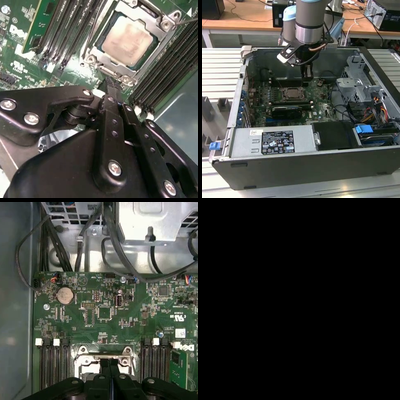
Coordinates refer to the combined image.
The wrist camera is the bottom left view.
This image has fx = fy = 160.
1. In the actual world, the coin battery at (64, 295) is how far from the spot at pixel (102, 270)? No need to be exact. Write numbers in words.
six centimetres
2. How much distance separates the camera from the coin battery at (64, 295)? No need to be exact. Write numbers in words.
twenty centimetres
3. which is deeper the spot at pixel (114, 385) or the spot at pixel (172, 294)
the spot at pixel (172, 294)
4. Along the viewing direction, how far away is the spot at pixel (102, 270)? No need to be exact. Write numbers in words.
twenty-two centimetres
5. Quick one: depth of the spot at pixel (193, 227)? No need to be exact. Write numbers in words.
twenty-one centimetres
